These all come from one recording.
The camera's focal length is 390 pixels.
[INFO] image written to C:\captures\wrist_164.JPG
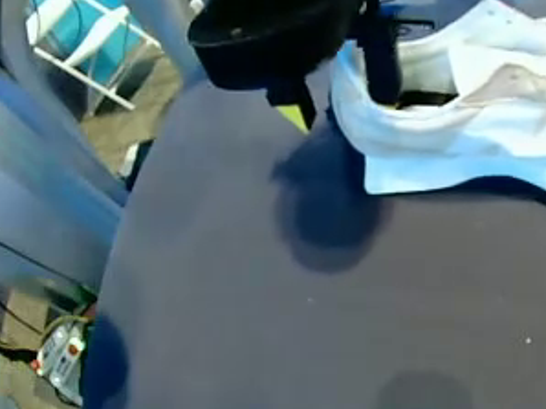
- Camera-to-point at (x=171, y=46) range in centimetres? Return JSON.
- {"value_cm": 141.1}
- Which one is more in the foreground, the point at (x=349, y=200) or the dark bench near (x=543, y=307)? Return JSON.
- {"value": "dark bench near (x=543, y=307)"}
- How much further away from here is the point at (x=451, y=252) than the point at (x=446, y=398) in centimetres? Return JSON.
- {"value_cm": 4.9}
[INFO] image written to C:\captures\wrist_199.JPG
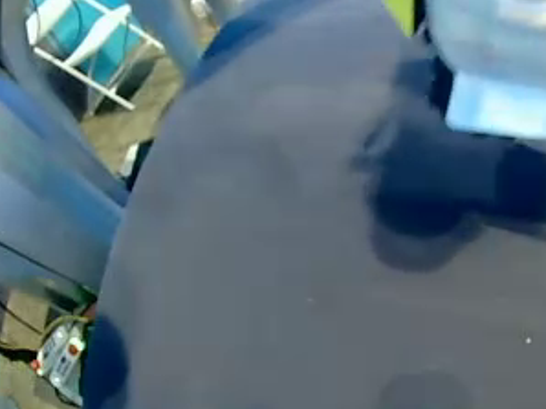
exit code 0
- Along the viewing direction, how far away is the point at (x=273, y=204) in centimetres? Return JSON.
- {"value_cm": 34.0}
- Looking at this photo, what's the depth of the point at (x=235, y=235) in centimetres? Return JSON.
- {"value_cm": 34.0}
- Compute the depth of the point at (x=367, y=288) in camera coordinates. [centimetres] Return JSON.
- {"value_cm": 27.1}
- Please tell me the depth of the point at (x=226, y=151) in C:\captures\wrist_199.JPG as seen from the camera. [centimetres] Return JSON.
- {"value_cm": 39.8}
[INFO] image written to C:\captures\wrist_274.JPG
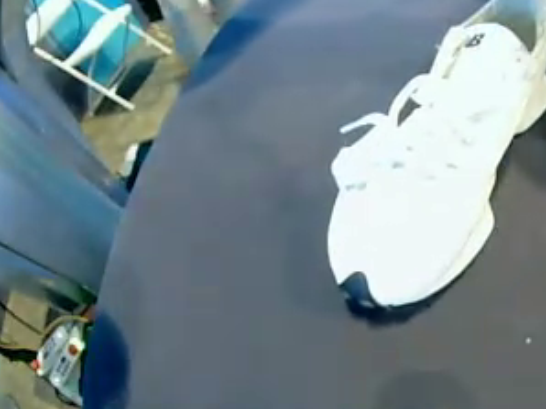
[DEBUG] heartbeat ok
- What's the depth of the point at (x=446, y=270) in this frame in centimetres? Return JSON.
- {"value_cm": 21.8}
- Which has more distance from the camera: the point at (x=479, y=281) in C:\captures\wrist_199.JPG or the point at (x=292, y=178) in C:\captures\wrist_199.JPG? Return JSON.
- {"value": "point at (x=292, y=178) in C:\\captures\\wrist_199.JPG"}
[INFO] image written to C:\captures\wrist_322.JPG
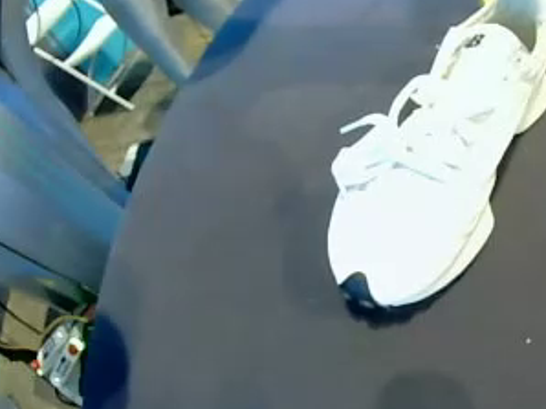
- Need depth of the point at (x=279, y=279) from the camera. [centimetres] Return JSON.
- {"value_cm": 30.2}
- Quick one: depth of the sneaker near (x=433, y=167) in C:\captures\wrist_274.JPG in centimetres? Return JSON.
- {"value_cm": 22.4}
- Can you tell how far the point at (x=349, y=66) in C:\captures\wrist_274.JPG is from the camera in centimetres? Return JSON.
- {"value_cm": 40.1}
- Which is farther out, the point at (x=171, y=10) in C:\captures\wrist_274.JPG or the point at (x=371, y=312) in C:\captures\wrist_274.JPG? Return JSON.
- {"value": "point at (x=171, y=10) in C:\\captures\\wrist_274.JPG"}
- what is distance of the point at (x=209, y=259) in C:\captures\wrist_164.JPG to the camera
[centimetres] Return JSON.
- {"value_cm": 33.8}
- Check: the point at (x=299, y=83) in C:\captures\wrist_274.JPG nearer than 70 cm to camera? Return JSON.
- {"value": true}
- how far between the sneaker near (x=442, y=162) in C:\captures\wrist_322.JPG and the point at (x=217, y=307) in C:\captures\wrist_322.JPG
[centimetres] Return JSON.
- {"value_cm": 20.7}
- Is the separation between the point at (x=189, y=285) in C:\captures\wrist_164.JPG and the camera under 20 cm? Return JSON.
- {"value": false}
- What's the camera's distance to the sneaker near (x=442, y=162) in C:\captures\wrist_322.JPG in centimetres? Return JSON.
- {"value_cm": 21.9}
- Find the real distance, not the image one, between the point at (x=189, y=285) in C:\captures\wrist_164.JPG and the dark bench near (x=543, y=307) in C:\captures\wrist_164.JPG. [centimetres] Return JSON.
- {"value_cm": 28.9}
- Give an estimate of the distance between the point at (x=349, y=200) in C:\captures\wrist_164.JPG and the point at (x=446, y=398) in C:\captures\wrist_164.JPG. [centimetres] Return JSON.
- {"value_cm": 17.3}
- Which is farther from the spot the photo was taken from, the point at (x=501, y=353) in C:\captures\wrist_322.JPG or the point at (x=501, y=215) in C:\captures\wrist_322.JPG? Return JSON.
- {"value": "point at (x=501, y=215) in C:\\captures\\wrist_322.JPG"}
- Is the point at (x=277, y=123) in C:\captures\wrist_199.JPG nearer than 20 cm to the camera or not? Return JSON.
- {"value": false}
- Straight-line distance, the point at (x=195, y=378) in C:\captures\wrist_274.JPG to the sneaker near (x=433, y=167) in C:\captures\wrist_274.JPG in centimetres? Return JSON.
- {"value_cm": 24.0}
